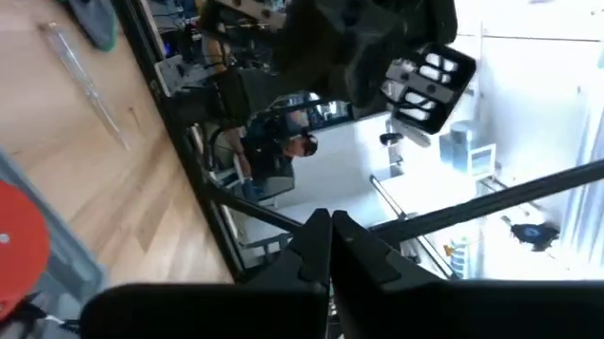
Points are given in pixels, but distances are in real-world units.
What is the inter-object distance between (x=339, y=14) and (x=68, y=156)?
0.234 metres

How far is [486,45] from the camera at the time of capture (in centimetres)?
246.7

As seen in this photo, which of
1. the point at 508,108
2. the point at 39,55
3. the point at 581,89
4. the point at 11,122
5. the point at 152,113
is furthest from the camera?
the point at 508,108

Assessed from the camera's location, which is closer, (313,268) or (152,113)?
(313,268)

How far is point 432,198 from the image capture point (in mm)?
3243

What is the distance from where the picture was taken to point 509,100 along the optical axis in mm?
2382

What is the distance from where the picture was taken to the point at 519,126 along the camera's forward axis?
234.4 cm

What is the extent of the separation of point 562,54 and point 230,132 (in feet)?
7.703

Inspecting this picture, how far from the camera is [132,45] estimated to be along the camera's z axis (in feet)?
1.453

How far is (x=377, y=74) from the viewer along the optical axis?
0.646ft

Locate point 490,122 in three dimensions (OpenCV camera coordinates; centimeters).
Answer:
(162.1, -41.0, 262.6)

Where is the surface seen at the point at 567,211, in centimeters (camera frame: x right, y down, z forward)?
(167.4, 26.4, 190.9)

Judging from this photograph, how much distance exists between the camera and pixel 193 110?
1.631 ft

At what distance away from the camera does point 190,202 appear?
512 mm

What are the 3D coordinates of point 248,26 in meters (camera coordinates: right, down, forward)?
(-0.037, -0.099, 0.212)

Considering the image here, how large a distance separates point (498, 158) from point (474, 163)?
19.6 centimetres

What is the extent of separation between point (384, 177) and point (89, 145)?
337.1cm

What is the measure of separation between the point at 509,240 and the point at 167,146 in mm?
2840

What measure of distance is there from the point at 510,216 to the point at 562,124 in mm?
802

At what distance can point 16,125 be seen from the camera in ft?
0.674

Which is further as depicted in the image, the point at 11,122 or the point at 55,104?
the point at 55,104

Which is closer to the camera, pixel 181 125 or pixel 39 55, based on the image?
pixel 39 55

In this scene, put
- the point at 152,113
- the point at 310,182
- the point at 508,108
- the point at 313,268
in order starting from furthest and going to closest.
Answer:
the point at 310,182 → the point at 508,108 → the point at 152,113 → the point at 313,268
